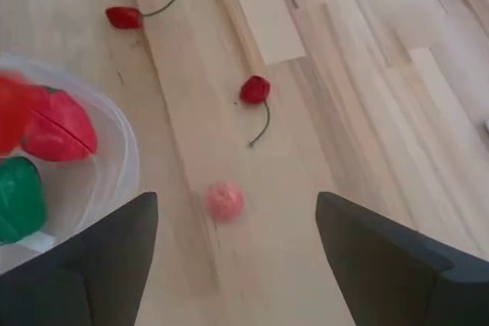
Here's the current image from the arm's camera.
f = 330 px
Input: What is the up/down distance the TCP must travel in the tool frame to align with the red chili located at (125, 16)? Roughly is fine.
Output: 6 cm up
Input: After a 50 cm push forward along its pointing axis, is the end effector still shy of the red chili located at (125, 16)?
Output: no
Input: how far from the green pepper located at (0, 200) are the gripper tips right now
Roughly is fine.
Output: about 15 cm
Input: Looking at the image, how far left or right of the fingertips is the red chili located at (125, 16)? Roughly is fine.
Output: 9 cm to the left
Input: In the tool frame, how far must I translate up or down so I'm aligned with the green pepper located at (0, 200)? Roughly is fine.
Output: 4 cm down
